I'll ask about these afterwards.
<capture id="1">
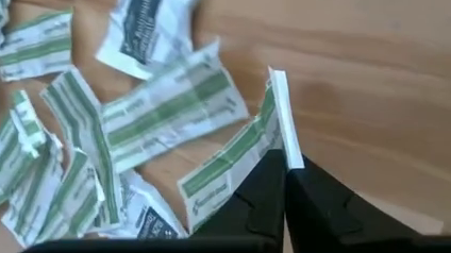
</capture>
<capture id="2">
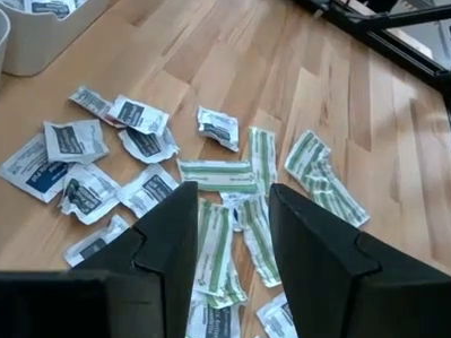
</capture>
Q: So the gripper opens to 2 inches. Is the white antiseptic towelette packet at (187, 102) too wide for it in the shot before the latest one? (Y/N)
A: N
